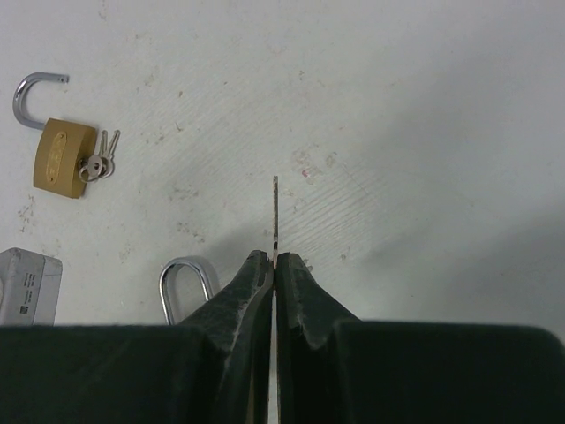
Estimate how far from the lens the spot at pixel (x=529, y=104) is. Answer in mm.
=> About 239mm.
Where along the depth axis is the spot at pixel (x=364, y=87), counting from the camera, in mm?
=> It's 273mm away.
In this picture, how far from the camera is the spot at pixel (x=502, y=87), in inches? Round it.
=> Depth: 10in.
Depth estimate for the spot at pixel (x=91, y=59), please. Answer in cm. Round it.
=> It's about 36cm away.
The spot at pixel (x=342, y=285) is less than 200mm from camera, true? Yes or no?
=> No.
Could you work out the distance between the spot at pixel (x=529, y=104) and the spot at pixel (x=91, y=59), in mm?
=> Close to 364mm.
